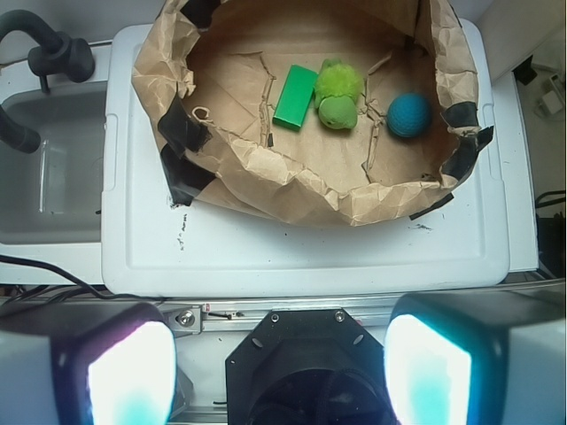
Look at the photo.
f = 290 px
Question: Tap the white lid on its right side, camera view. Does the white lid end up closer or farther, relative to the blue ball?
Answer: farther

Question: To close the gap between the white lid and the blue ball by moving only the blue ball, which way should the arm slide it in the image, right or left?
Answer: left

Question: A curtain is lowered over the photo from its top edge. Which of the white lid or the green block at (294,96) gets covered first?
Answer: the green block

